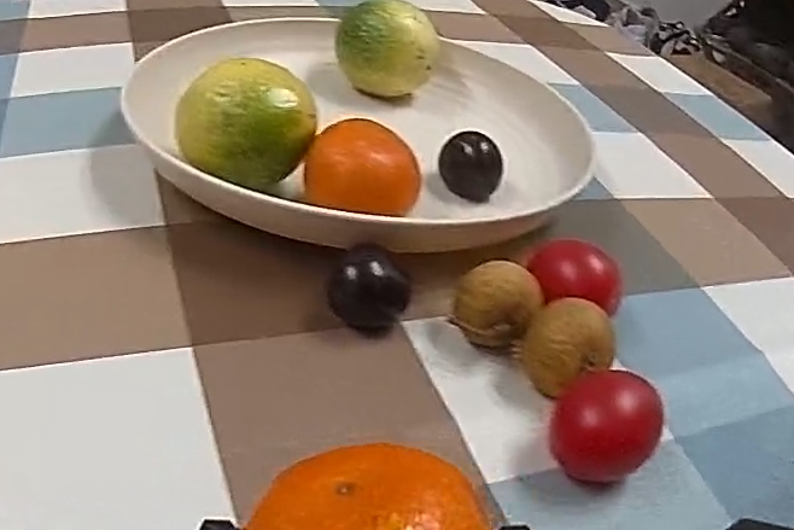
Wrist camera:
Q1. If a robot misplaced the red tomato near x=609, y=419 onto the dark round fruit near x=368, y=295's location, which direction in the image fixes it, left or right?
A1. right

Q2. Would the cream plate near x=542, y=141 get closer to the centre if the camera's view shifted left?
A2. no

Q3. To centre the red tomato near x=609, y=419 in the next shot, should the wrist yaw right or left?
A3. right

